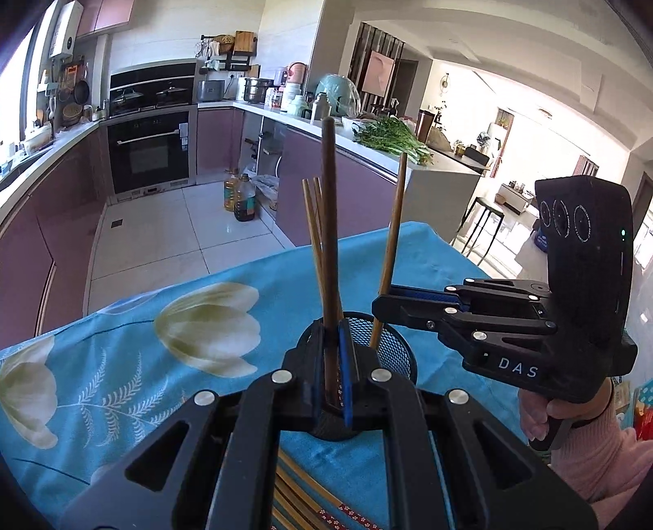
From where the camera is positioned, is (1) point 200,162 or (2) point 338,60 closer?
(2) point 338,60

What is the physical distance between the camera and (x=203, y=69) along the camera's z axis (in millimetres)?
1705

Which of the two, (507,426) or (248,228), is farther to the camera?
(248,228)

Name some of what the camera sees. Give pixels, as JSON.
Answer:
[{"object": "dark chopstick", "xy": [329, 212]}, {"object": "black mesh holder", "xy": [394, 351]}]

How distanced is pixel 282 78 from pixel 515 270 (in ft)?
10.808

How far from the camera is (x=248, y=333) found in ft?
0.870

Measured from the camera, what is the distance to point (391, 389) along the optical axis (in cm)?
7.0

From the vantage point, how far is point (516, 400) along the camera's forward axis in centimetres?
23.6

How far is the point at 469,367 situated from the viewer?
0.099 m

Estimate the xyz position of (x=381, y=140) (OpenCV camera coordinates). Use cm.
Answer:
(18.5, -43.7, 80.6)

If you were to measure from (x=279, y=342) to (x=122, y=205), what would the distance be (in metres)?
2.310

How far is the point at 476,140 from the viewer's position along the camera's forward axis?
15.010 feet

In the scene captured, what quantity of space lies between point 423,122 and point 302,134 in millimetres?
591

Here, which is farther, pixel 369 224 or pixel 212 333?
pixel 369 224

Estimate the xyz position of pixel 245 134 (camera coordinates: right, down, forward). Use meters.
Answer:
(-0.678, -1.043, 1.768)

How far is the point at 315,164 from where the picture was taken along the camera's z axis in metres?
1.094

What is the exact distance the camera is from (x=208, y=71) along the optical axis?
1761mm

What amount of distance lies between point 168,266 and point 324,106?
1.280 meters
